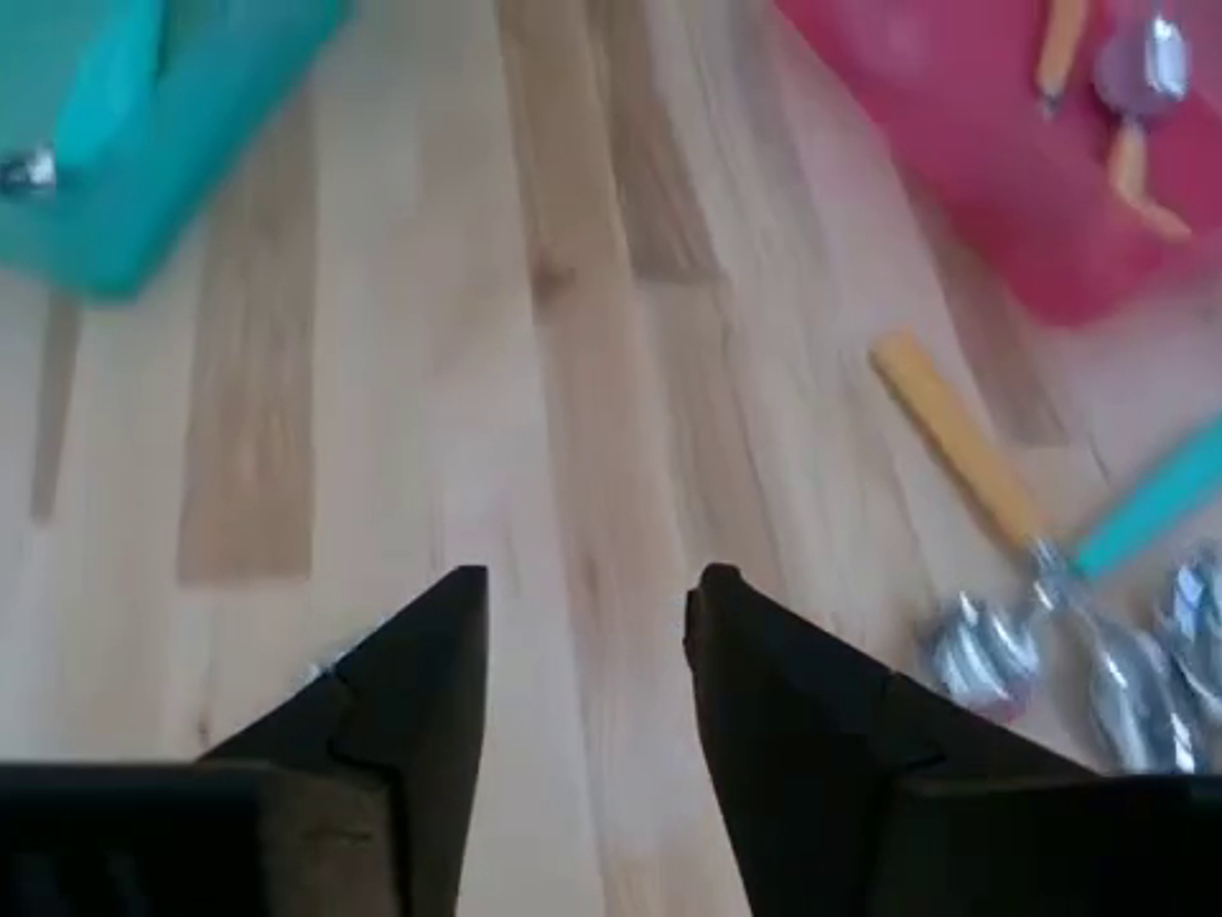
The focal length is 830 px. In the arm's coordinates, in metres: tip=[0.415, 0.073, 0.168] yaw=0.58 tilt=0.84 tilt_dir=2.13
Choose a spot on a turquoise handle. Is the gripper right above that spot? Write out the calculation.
Turquoise handle: at (1220, 449)
Going straight down, the gripper lands at: (529, 774)
Offset right in the picture ≈ 0.265 m
Offset up in the picture ≈ 0.117 m
Picture right, in the arm's axes = (cos(yaw), sin(yaw)) = (cos(0.58), sin(0.58)) = (0.836, 0.548)
Picture up, in the arm's axes = (-sin(yaw), cos(yaw)) = (-0.548, 0.836)
Move = offset right · picture right + offset up · picture up = 0.265 · (0.836, 0.548) + 0.117 · (-0.548, 0.836) = (0.157, 0.243) m
Goal = tip + move = (0.415, 0.073) + (0.157, 0.243) = (0.572, 0.316) m
Distance to move = √(0.157² + 0.243²) = 0.289 m
Lined up (within 0.02 m)? 0.289 ≥ 0.02, so no
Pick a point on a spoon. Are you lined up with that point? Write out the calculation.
Spoon: at (1220, 635)
Going straight down, the gripper lands at: (529, 774)
Offset right in the picture ≈ 0.241 m
Offset up in the picture ≈ 0.047 m
Picture right, in the arm's axes = (cos(yaw), sin(yaw)) = (cos(0.58), sin(0.58)) = (0.836, 0.548)
Picture up, in the arm's axes = (-sin(yaw), cos(yaw)) = (-0.548, 0.836)
Move = offset right · picture right + offset up · picture up = 0.241 · (0.836, 0.548) + 0.047 · (-0.548, 0.836) = (0.176, 0.171) m
Goal = tip + move = (0.415, 0.073) + (0.176, 0.171) = (0.591, 0.244) m
Distance to move = √(0.176² + 0.171²) = 0.245 m
Lined up (within 0.02 m)? 0.245 ≥ 0.02, so no
